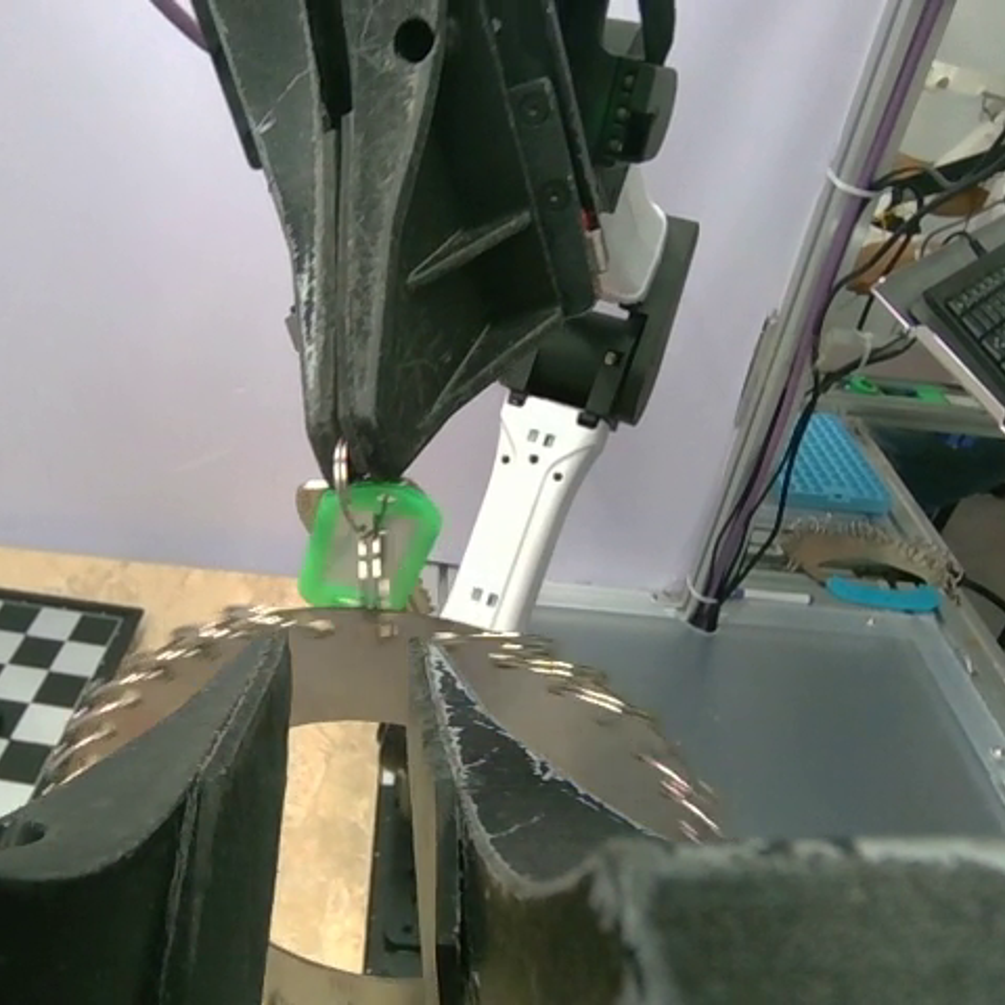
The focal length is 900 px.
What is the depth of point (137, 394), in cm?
81.6
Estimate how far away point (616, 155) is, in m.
0.310
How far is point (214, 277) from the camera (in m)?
0.750
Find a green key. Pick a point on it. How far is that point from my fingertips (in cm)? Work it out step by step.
Where the fingertips would meet: pixel (346, 658), depth: about 14.8 cm
Green key: pixel (371, 543), depth: about 15.4 cm
Ahead = object depth - fingertip depth = 15.4 - 14.8 = 0.6 cm
Right of the fingertips: about 0.4 cm
Down from the fingertips: about -1.9 cm
Distance = sqrt(ahead^2 + right^2 + down^2) = sqrt(0.6^2 + 0.4^2 + (-1.9)^2) = 2.0 cm
